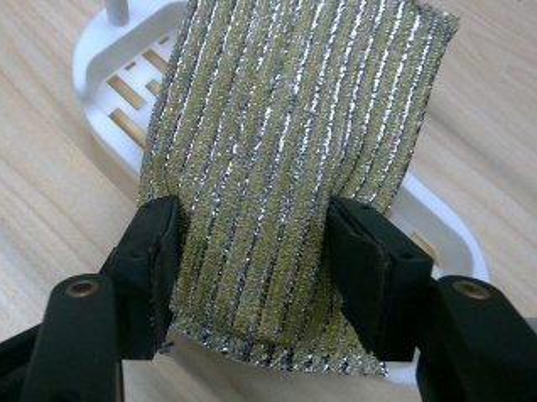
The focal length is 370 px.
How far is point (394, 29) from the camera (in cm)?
9.5
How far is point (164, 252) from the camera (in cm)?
7.8
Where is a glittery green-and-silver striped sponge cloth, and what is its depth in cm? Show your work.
Location: (289, 108)
Opposite edges: (147, 144), (394, 195)
Span in pixels = √((394 − 147)² + (195 − 144)²) = 252 px
Physical span ≈ 6.8 cm
Depth = focal length × physical span ÷ span in pixels = 370 × 6.8 ÷ 252 = 10.0 cm
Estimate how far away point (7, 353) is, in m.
0.062
